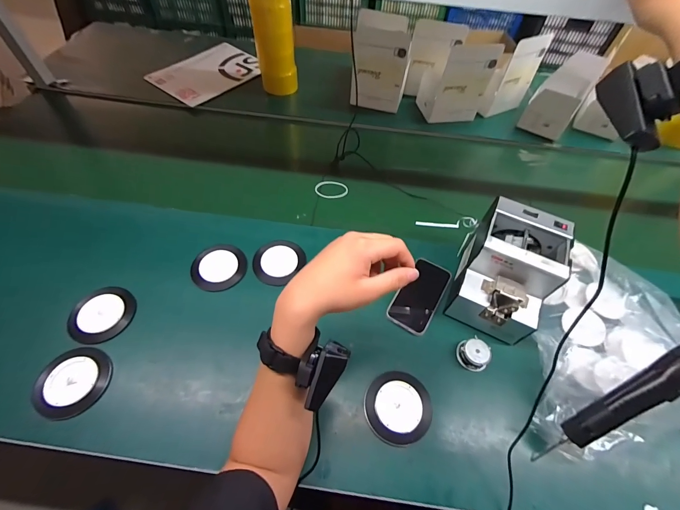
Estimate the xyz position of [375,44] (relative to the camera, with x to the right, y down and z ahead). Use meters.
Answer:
(0.092, -0.558, 0.827)

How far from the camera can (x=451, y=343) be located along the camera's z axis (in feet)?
1.742

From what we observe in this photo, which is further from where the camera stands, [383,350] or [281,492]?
[383,350]

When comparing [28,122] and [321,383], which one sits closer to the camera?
[321,383]

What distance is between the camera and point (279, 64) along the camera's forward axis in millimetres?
918

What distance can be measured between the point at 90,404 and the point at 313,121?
97.3 centimetres

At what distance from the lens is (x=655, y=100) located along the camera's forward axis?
229mm

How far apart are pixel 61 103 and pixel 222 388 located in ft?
3.572

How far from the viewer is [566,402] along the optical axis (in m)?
0.459

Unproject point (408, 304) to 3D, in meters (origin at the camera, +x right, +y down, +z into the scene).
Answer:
(0.123, 0.089, 0.560)

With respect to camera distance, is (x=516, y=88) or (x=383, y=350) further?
(x=516, y=88)

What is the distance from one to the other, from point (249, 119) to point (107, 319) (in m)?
0.761

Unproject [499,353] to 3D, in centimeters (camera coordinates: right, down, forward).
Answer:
(26.4, 16.3, 51.7)

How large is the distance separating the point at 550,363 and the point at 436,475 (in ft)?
0.805

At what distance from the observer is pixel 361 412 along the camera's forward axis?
0.473 m

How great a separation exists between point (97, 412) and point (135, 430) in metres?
0.067

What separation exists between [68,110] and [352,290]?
4.040 feet

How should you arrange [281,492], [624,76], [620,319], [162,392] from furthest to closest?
[620,319]
[162,392]
[281,492]
[624,76]

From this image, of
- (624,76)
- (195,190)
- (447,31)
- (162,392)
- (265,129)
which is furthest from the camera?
(195,190)

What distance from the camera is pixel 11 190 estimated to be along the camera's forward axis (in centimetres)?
87.3

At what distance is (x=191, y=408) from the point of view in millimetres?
464

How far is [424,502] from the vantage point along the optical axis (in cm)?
40.4

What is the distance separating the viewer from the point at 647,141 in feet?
0.800
